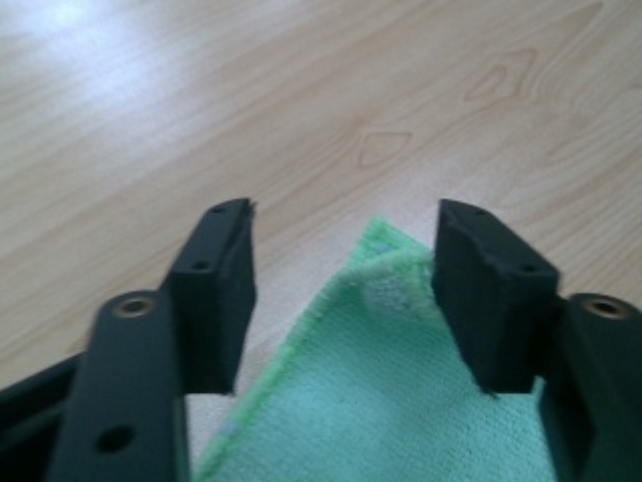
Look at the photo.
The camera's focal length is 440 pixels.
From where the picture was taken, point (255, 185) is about 17.5 cm away.
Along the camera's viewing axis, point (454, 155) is 18.9 cm out.
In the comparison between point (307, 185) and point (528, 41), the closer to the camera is point (307, 185).
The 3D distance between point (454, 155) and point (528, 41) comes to 10.1 cm.
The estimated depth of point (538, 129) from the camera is 20.1 cm.
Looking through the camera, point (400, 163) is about 18.5 cm away.
